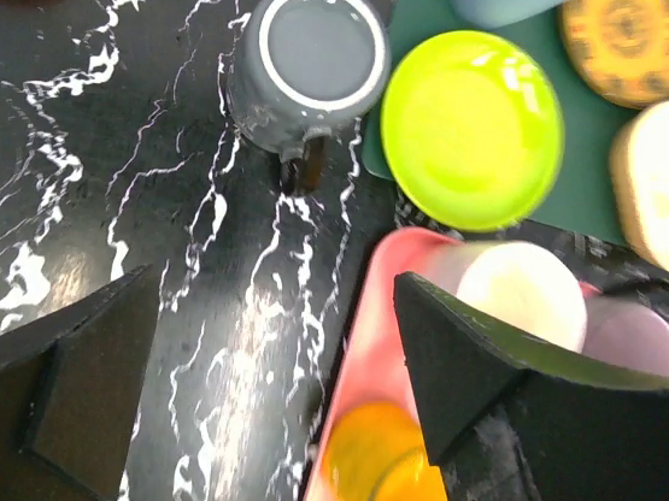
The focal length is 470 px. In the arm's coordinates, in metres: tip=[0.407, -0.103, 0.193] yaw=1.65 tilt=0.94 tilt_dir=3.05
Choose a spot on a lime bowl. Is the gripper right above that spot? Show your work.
Lime bowl: pixel (470, 125)
Spot straight below the gripper: (223, 261)
Gap right in the picture ≈ 0.187 m
Gap up in the picture ≈ 0.105 m
Picture right, in the arm's axes = (cos(yaw), sin(yaw)) = (cos(1.65), sin(1.65)) = (-0.079, 0.997)
Picture up, in the arm's axes = (-sin(yaw), cos(yaw)) = (-0.997, -0.079)
Move = gap right × picture right + gap up × picture up = 0.187 × (-0.079, 0.997) + 0.105 × (-0.997, -0.079) = (-0.119, 0.178) m
New position = tip + move = (0.407, -0.103) + (-0.119, 0.178) = (0.288, 0.075) m
Length of the move = √((-0.119)² + 0.178²) = 0.214 m
Lined up (within 0.02 m)? 0.214 ≥ 0.02, so no
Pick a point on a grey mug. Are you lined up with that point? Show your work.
Grey mug: pixel (307, 71)
Spot straight below the gripper: (223, 261)
Gap right in the picture ≈ 0.035 m
Gap up in the picture ≈ 0.106 m
Picture right, in the arm's axes = (cos(yaw), sin(yaw)) = (cos(1.65), sin(1.65)) = (-0.079, 0.997)
Picture up, in the arm's axes = (-sin(yaw), cos(yaw)) = (-0.997, -0.079)
Move = gap right × picture right + gap up × picture up = 0.035 × (-0.079, 0.997) + 0.106 × (-0.997, -0.079) = (-0.108, 0.027) m
New position = tip + move = (0.407, -0.103) + (-0.108, 0.027) = (0.299, -0.076) m
Length of the move = √((-0.108)² + 0.027²) = 0.111 m
Lined up (within 0.02 m)? 0.111 ≥ 0.02, so no
